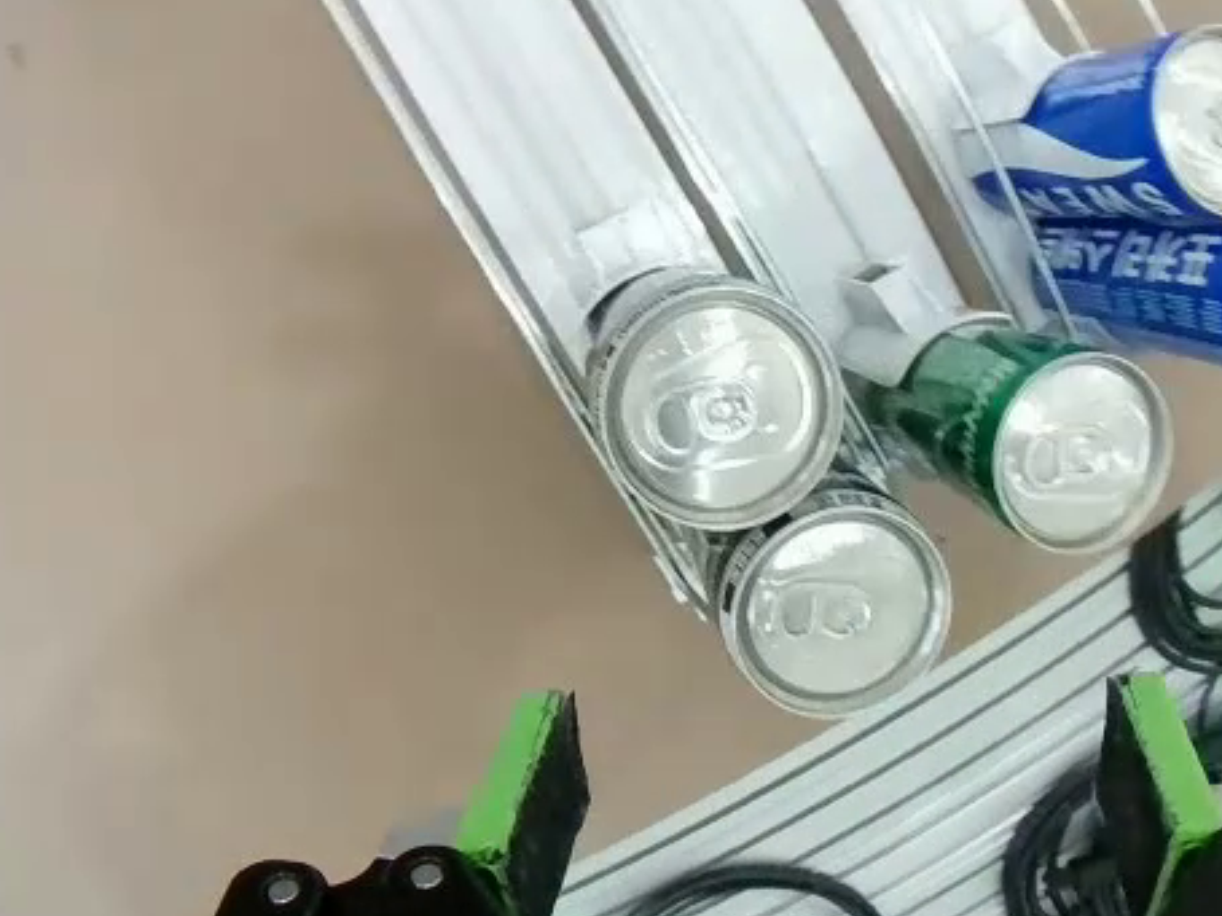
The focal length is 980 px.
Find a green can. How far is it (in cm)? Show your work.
Position in the image: (1048, 425)
Edges: (974, 499), (1083, 345)
Span in the image = sqrt((1083 - 974)^2 + (499 - 345)^2) = 189 px
Physical span: about 4.7 cm
Depth = focal length * physical span / span in the image = 980 * 4.7 / 189 = 24.4 cm
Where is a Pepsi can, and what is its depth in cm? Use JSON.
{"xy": [1172, 127], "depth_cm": 21.7}
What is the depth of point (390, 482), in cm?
35.1
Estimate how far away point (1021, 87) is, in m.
0.290
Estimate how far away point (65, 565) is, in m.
0.340
